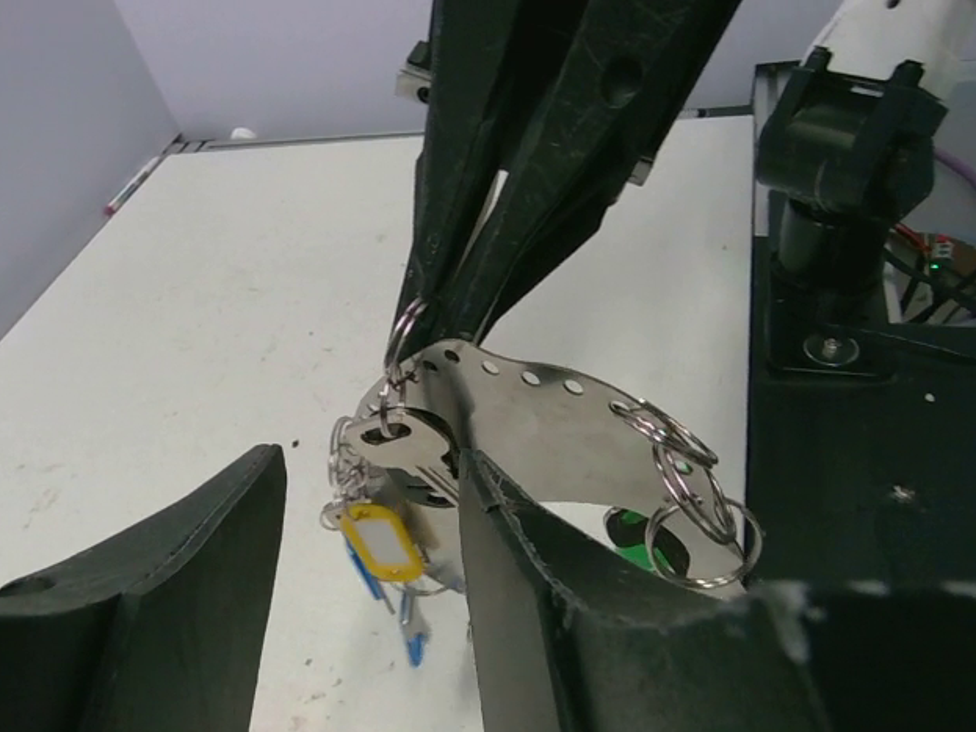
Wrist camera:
1. So is the silver key near 412,452 closer to the fingertips, or the yellow tag near 375,532?
The silver key.
